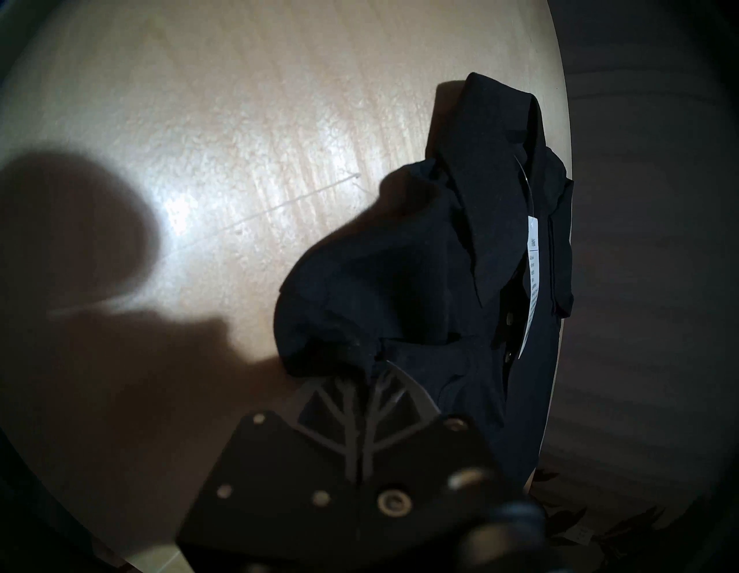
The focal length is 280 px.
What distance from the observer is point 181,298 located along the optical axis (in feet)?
0.23

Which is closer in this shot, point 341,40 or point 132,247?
point 132,247

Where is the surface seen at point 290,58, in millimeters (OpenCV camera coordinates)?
(-24, -73, 80)

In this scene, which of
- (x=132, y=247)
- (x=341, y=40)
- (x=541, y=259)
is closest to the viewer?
(x=132, y=247)

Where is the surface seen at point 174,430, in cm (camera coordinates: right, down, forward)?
(-5.6, 4.3, 7.4)

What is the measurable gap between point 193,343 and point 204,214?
0.04 meters

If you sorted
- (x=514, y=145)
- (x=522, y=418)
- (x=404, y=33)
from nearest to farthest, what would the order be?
(x=404, y=33)
(x=514, y=145)
(x=522, y=418)

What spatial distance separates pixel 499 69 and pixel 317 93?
176mm

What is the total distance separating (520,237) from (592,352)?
1.10m

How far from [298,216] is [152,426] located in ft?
0.25

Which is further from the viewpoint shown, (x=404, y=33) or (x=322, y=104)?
(x=404, y=33)

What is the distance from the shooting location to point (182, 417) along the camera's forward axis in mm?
75

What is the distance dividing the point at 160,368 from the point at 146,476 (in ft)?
0.12

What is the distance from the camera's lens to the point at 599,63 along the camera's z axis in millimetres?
603

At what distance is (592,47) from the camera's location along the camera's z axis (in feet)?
1.94

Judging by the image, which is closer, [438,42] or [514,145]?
[438,42]

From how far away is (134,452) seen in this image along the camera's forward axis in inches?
2.58

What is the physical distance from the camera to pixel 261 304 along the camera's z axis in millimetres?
88

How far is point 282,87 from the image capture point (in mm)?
81

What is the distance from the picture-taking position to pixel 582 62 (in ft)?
2.08

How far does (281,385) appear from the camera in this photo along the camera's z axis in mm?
97

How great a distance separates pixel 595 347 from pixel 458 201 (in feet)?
3.79

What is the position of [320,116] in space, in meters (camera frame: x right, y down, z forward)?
(-0.015, -0.058, 0.092)
